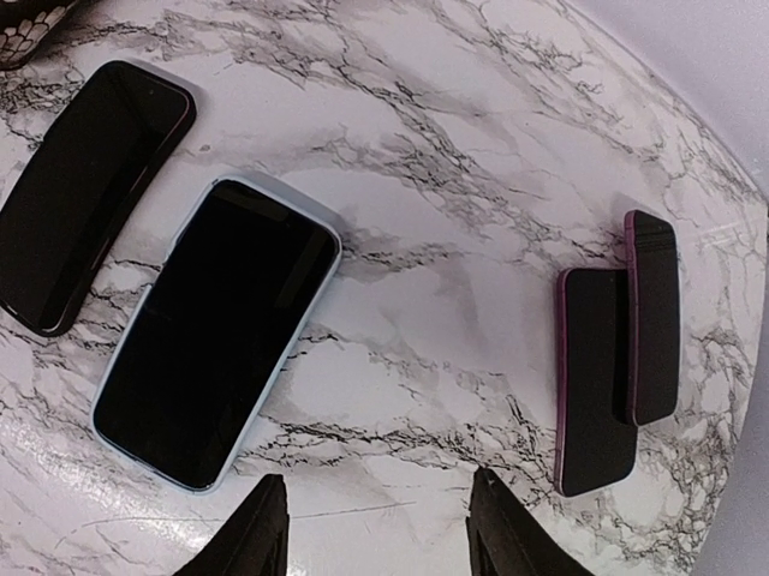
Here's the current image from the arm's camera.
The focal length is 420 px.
Along the direction of approach, how far does the phone located at (73, 198) lie ahead of the tips (cm)? Return JSON. Answer: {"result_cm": 11.5}
The phone located at (73, 198): lateral and vertical shift needed to align the TCP (cm)? Return JSON. Count right and up as positive. Answer: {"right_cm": -15.7, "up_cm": 5.2}
